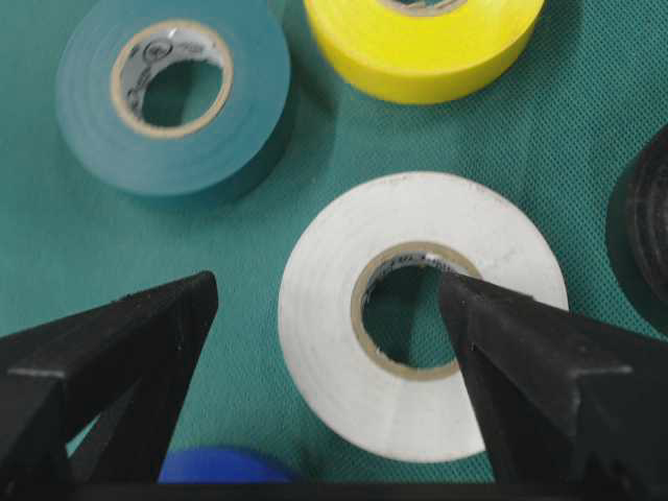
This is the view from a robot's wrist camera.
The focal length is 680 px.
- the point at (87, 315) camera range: 11.2 centimetres
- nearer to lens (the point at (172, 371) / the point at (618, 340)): the point at (618, 340)
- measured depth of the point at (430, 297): 19.8 centimetres
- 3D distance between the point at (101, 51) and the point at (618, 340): 17.0 centimetres
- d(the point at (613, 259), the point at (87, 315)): 14.4 centimetres
